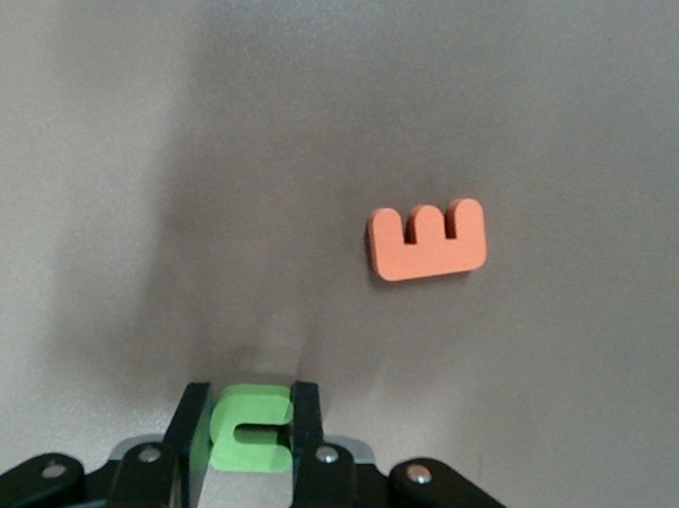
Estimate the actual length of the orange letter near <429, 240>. approximately 3.3 centimeters
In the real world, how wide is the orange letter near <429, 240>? approximately 2.0 centimeters
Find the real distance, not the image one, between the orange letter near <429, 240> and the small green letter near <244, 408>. approximately 7.1 centimeters
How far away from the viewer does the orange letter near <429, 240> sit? approximately 15.1 centimeters
